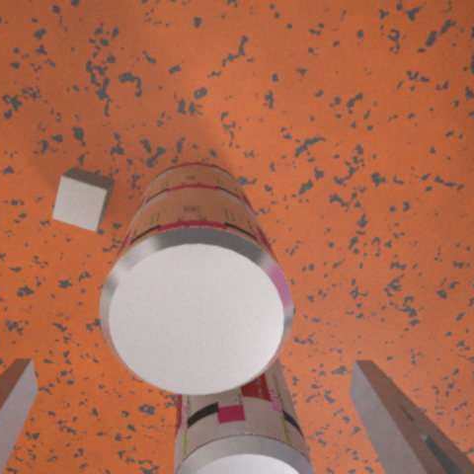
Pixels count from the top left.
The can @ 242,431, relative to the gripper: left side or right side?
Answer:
right
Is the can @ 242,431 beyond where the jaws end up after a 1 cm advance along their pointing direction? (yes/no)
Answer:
yes
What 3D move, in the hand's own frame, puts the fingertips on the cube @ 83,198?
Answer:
left: 5.9 cm, up: 0.6 cm, forward: 13.2 cm
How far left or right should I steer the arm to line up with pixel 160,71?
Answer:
left: 1.7 cm
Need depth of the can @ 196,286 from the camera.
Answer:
13.0 cm
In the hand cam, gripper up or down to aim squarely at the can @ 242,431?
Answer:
down
